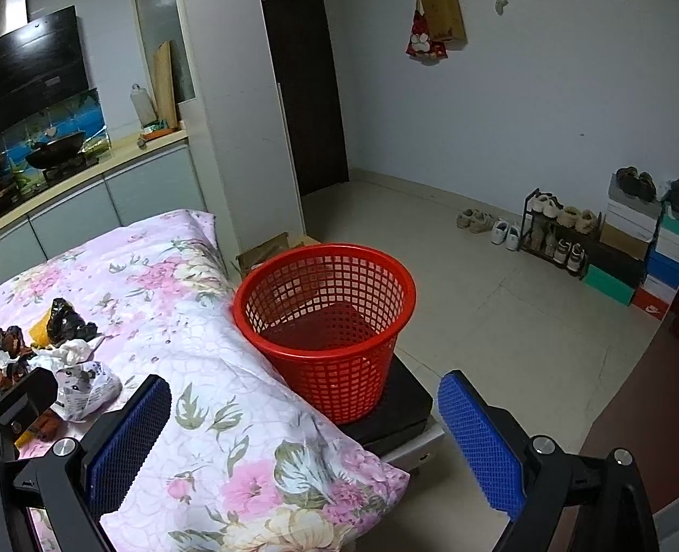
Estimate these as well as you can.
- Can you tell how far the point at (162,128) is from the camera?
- approximately 120.5cm
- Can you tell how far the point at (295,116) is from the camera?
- approximately 215.0cm
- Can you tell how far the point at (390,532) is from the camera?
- approximately 62.6cm
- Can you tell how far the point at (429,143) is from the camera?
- approximately 200.7cm
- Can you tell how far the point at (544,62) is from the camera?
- approximately 115.9cm
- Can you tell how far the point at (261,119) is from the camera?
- approximately 112.2cm
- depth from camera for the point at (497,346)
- approximately 110.7cm
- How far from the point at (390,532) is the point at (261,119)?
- approximately 137.9cm
